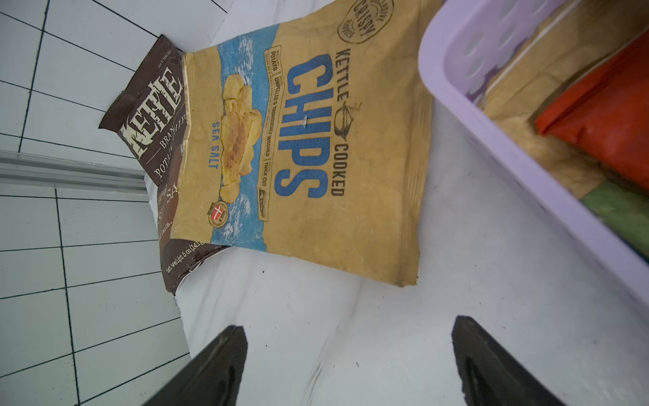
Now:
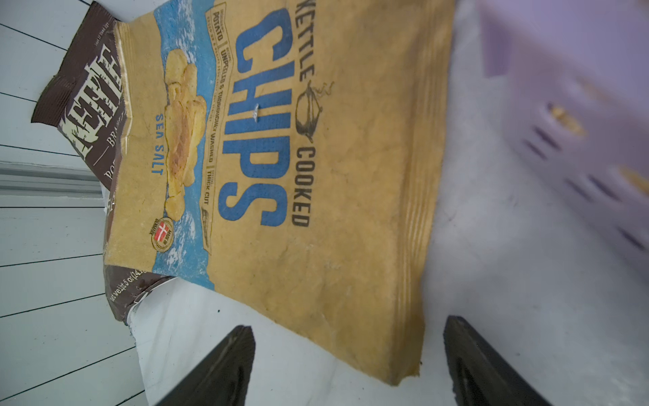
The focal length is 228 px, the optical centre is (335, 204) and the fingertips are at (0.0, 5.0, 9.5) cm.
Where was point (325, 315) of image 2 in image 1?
[356, 249]
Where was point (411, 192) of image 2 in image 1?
[411, 170]
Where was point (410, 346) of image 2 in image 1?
[410, 265]
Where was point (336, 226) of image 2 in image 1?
[363, 192]
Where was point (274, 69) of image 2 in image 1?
[318, 92]
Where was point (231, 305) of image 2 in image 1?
[277, 262]
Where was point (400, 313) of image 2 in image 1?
[404, 242]
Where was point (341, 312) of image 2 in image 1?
[366, 245]
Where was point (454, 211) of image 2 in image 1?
[437, 183]
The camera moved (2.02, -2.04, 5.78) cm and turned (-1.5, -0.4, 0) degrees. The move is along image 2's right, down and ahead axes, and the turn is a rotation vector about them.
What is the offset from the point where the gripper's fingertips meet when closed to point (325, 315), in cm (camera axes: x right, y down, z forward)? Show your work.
Same point in image 1: (356, 249)
Lens distortion: small
Without the rotation = (356, 249) rotated by (1.5, 0.4, 0) degrees = (358, 243)
Shift in y = 243 - 315 = -72 px
Pixels from centre = 243 - 204 = 39 px
Depth = (focal length * move down - pixels from centre * move ahead) / shift = (228 * (-2.04) - 39 * 5.78) / (-72) = (-465.12 - 225.42) / (-72) = -690.54 / (-72) = 9.6 cm
Right of the camera ≈ -0.4 cm
Down from the camera ≈ 4.4 cm
From the fingertips = (right, down, depth) - fingertips = (-0.4, 4.4, 9.6) - (0.0, 5.0, 9.5) = (-0.4, -0.6, 0.1) cm
Between the fingers? yes
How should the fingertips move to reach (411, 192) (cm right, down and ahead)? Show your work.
Same point in image 1: (411, 170)
Lens distortion: small, but non-square pixels can throw off triangulation
Estimated depth ≈ 8.8 cm
Right of the camera = (x - centre x) * depth / focal length = (411 - 335) * 8.8 / 228 = 2.9 cm
Down from the camera = (y - centre y) * depth / focal length = (192 - 204) * 8.8 / 228 = -0.5 cm
From the fingertips = (right, down, depth) - fingertips = (2.9, -0.5, 8.8) - (0.0, 5.0, 9.5) = (2.9, -5.5, -0.7) cm
Between the fingers? no
